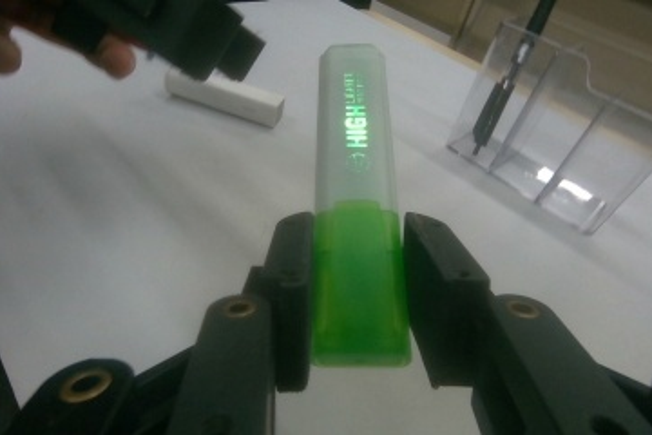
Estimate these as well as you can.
The highlighter at x=359, y=328 to the white eraser at x=256, y=104, how far? Answer: 24.3 cm
The highlighter: how wide? Answer: 1.9 cm
From the camera, how far is the highlighter? Answer: 7.9 cm
